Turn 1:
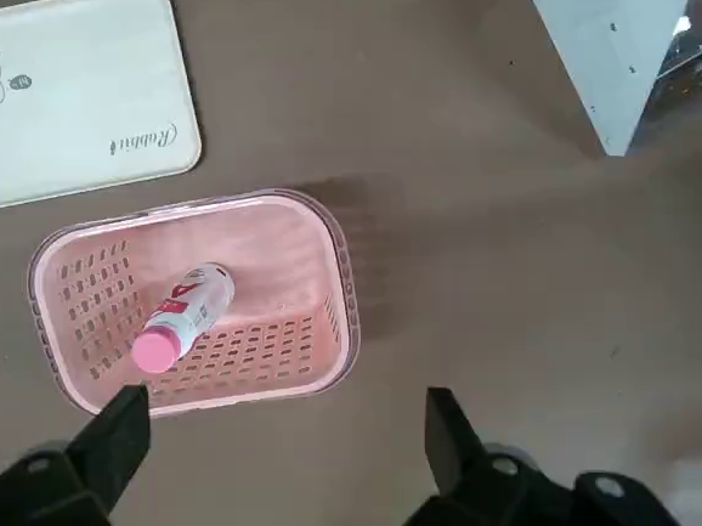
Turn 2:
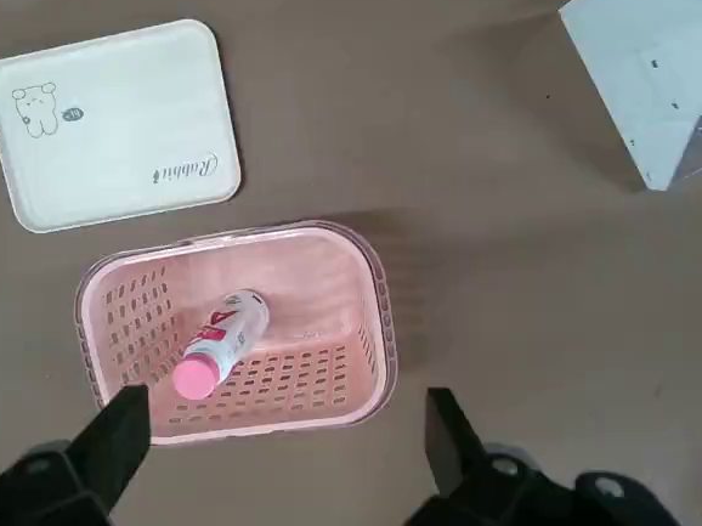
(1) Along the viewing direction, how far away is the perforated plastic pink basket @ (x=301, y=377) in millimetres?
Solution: 543
